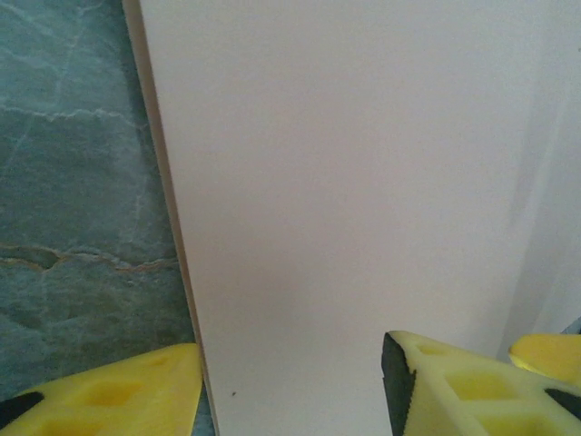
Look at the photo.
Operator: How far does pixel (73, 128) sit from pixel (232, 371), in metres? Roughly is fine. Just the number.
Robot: 0.08
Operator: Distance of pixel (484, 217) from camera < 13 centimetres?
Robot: No
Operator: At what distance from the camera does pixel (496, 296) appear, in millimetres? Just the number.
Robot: 195
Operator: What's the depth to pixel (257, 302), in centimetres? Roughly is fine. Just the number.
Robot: 11
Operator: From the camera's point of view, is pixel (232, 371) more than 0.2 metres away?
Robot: No
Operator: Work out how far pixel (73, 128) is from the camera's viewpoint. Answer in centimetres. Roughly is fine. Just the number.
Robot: 8
